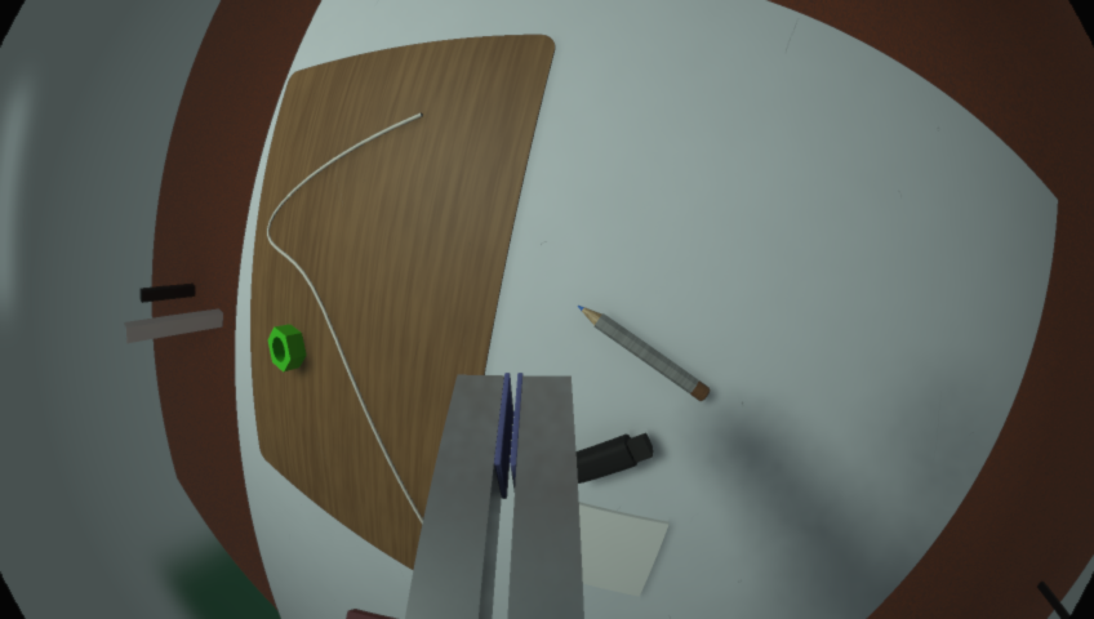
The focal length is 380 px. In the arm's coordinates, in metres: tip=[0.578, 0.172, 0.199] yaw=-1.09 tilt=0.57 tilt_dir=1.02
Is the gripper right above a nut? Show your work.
Nut: at (292, 347)
Where the gripper would land: (594, 330)
Gap right in the image: about -0.274 m
Gap up in the image: about -0.030 m
Image right, in the arm's axes = (cos(yaw), sin(yaw)) = (cos(-1.09), sin(-1.09)) = (0.462, -0.887)
Image up, in the arm's axes = (-sin(yaw), cos(yaw)) = (0.887, 0.462)
Move = gap right * image right + gap up * image up = -0.274 * (0.462, -0.887) + (-0.030) * (0.887, 0.462) = (-0.153, 0.229) m
Target = tip + move = (0.578, 0.172) + (-0.153, 0.229) = (0.425, 0.401) m
Length of the move = sqrt((-0.153)^2 + 0.229^2) = 0.275 m
Lined up (within 0.02 m)? 0.275 >= 0.02, so no
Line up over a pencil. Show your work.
Pencil: at (646, 353)
Where the gripper would land: (594, 330)
Gap right in the image: about 0.032 m
Gap up in the image: about -0.011 m
Image right, in the arm's axes = (cos(yaw), sin(yaw)) = (cos(-1.09), sin(-1.09)) = (0.462, -0.887)
Image up, in the arm's axes = (-sin(yaw), cos(yaw)) = (0.887, 0.462)
Move = gap right * image right + gap up * image up = 0.032 * (0.462, -0.887) + (-0.011) * (0.887, 0.462) = (0.005, -0.033) m
Target = tip + move = (0.578, 0.172) + (0.005, -0.033) = (0.583, 0.139) m
Length of the move = sqrt(0.005^2 + (-0.033)^2) = 0.033 m
Lined up before moving (within 0.02 m)? 0.033 >= 0.02, so no
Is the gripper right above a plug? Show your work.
Plug: at (612, 457)
Where the gripper would land: (594, 330)
Gap right in the image: about 0.016 m
Gap up in the image: about -0.073 m
Image right, in the arm's axes = (cos(yaw), sin(yaw)) = (cos(-1.09), sin(-1.09)) = (0.462, -0.887)
Image up, in the arm's axes = (-sin(yaw), cos(yaw)) = (0.887, 0.462)
Move = gap right * image right + gap up * image up = 0.016 * (0.462, -0.887) + (-0.073) * (0.887, 0.462) = (-0.057, -0.048) m
Target = tip + move = (0.578, 0.172) + (-0.057, -0.048) = (0.521, 0.124) m
Length of the move = sqrt((-0.057)^2 + (-0.048)^2) = 0.075 m
Lined up (within 0.02 m)? 0.075 >= 0.02, so no
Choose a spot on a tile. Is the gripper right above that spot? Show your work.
Tile: at (618, 548)
Where the gripper would land: (594, 330)
Gap right in the image: about 0.025 m
Gap up in the image: about -0.158 m
Image right, in the arm's axes = (cos(yaw), sin(yaw)) = (cos(-1.09), sin(-1.09)) = (0.462, -0.887)
Image up, in the arm's axes = (-sin(yaw), cos(yaw)) = (0.887, 0.462)
Move = gap right * image right + gap up * image up = 0.025 * (0.462, -0.887) + (-0.158) * (0.887, 0.462) = (-0.129, -0.095) m
Target = tip + move = (0.578, 0.172) + (-0.129, -0.095) = (0.449, 0.077) m
Length of the move = sqrt((-0.129)^2 + (-0.095)^2) = 0.160 m
Lined up (within 0.02 m)? 0.160 >= 0.02, so no
